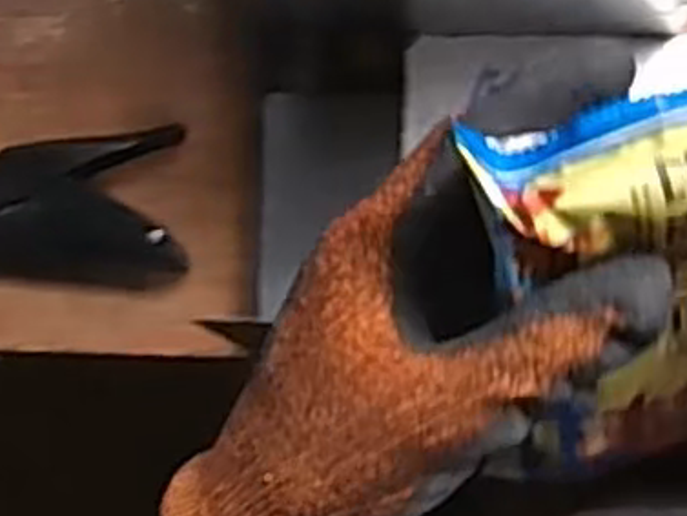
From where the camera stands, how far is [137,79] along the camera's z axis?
0.62 m

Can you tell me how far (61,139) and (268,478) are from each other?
37.6cm

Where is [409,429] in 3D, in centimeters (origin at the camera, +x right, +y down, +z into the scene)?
(1.6, 4.1, 28.5)

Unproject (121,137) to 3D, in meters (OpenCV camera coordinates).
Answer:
(-0.112, -0.060, 0.617)

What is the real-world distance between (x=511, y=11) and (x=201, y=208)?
18.3 centimetres

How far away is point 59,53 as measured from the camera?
637 millimetres

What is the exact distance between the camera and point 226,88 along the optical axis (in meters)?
0.61

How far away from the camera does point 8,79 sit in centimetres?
63.8

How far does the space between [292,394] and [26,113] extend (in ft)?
1.26

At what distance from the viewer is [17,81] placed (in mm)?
638

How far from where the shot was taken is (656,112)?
0.940 feet

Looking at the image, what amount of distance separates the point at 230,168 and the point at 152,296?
76mm

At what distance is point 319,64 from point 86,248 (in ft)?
0.49

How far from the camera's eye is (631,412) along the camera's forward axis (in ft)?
1.04

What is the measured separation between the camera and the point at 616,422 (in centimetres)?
31.9

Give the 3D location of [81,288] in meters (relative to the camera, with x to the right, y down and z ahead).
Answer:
(-0.133, 0.016, 0.616)

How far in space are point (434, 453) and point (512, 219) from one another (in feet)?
0.19

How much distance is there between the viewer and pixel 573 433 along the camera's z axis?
32.2 cm
